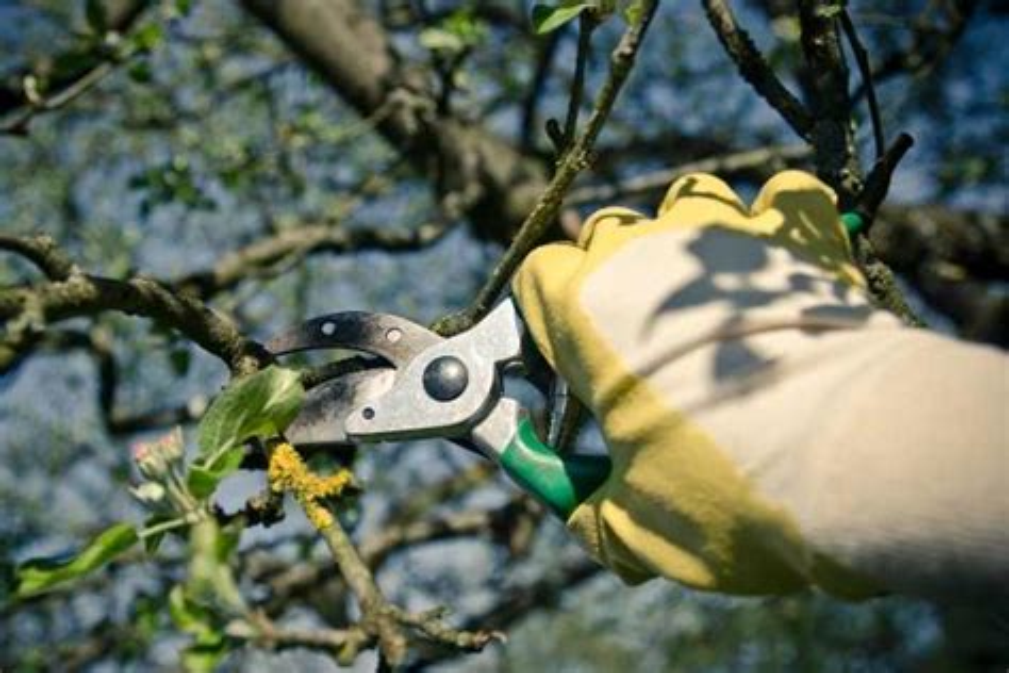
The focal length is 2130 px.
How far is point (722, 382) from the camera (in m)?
0.617
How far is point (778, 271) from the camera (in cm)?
64.1
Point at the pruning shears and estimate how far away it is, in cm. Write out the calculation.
Position in the image: (437, 397)
Edges: (271, 341), (607, 461)
Size in the image = sqrt((607 - 271)^2 + (461 - 341)^2) = 357 px
Real size ≈ 12.2 cm
Depth = focal length * real size / size in the image = 2130 * 12.2 / 357 = 72.8 cm
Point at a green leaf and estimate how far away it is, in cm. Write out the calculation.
Position in the image: (75, 565)
Edges: (13, 593), (137, 535)
Size in the image = sqrt((137 - 13)^2 + (593 - 535)^2) = 137 px
Real size ≈ 3.9 cm
Depth = focal length * real size / size in the image = 2130 * 3.9 / 137 = 60.6 cm
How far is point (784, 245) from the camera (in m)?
0.655
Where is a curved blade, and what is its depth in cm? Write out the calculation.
Position in the image: (358, 335)
Edges: (271, 339), (441, 337)
Size in the image = sqrt((441 - 271)^2 + (339 - 337)^2) = 170 px
Real size ≈ 6.0 cm
Depth = focal length * real size / size in the image = 2130 * 6.0 / 170 = 75.2 cm
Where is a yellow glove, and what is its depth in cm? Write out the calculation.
Position in the image: (705, 375)
Edges: (697, 175), (714, 588)
Size in the image = sqrt((714 - 697)^2 + (588 - 175)^2) = 413 px
Real size ≈ 12.3 cm
Depth = focal length * real size / size in the image = 2130 * 12.3 / 413 = 63.4 cm
